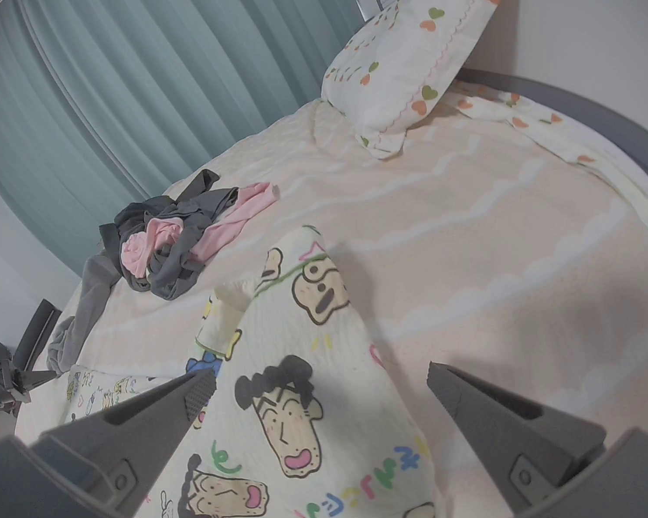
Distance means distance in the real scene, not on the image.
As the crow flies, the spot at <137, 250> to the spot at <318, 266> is 13.0 inches.
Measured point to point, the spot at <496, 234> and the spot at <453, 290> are 2.2 inches apart.
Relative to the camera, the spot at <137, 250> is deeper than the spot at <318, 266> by 6.1 inches.
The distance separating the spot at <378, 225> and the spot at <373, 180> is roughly 3.1 inches.
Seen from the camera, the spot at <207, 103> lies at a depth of 38.5 inches.
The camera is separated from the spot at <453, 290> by 5.0 inches.
